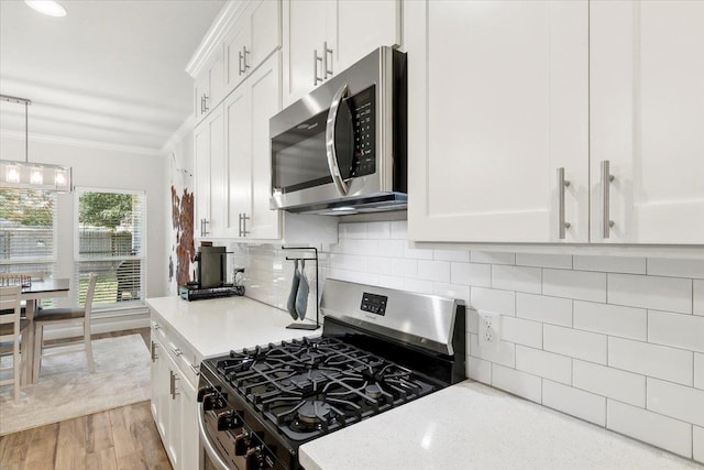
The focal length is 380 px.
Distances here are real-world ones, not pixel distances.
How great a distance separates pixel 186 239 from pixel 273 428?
389cm

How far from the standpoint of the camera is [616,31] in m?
0.61

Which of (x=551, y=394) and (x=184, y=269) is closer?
(x=551, y=394)

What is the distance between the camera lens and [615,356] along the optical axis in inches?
35.6

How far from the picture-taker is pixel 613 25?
2.02ft

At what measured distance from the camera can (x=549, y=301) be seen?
1032 millimetres

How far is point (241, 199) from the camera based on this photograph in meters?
2.03

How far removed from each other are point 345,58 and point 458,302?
0.88 meters

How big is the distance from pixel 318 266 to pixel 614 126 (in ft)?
5.15

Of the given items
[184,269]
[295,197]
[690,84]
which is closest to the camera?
[690,84]

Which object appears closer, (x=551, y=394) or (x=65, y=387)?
(x=551, y=394)

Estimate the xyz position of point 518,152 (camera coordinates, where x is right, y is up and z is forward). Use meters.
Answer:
(0.34, 0.17, 0.76)

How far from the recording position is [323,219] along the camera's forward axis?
1821 mm

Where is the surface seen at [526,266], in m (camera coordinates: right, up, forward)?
(0.50, -0.09, 1.09)

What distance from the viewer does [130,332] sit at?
5.14 metres

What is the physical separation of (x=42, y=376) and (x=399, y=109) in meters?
4.34

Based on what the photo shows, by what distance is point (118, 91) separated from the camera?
3273mm

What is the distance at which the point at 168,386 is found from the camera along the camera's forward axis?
210 cm

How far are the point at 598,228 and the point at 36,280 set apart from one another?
5.11m

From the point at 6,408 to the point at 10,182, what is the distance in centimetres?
187

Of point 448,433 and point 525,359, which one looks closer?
point 448,433

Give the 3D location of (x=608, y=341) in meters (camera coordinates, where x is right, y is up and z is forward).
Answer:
(0.63, -0.26, 0.92)

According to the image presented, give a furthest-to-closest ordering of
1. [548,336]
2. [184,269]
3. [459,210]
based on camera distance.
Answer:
[184,269]
[548,336]
[459,210]
